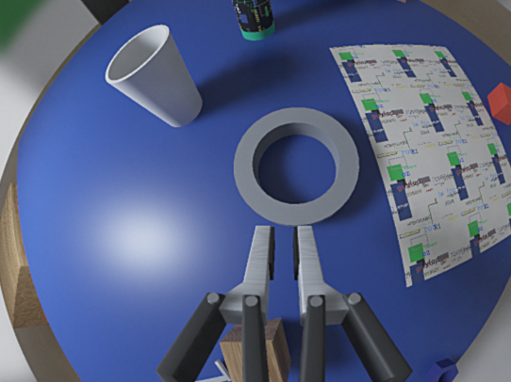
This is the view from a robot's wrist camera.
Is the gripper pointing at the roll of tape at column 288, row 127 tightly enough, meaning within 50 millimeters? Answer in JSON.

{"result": true}

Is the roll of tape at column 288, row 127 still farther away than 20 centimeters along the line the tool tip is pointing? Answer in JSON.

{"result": false}

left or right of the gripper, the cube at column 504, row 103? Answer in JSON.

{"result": "right"}

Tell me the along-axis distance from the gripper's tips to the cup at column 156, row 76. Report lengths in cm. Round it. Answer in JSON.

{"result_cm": 9}

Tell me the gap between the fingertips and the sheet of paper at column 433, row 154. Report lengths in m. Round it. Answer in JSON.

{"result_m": 0.19}

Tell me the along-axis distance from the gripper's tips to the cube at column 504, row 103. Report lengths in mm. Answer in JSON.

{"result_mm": 116}

